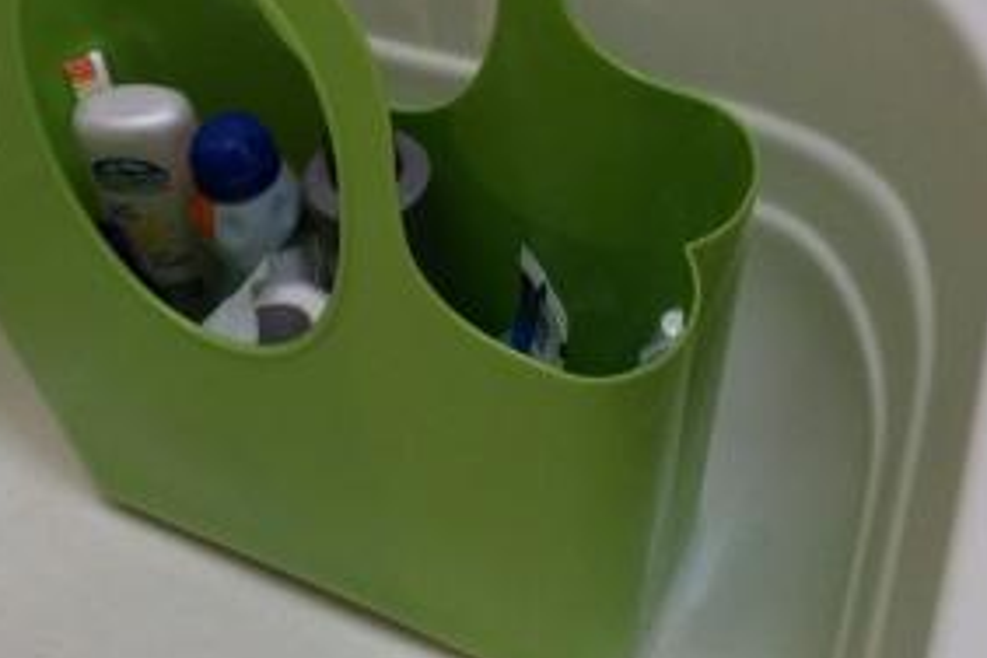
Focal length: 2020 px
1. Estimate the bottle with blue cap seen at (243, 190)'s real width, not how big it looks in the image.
3.9 cm
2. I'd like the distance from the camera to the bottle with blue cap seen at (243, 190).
78.8 cm
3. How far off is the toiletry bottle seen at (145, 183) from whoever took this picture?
82.4 cm
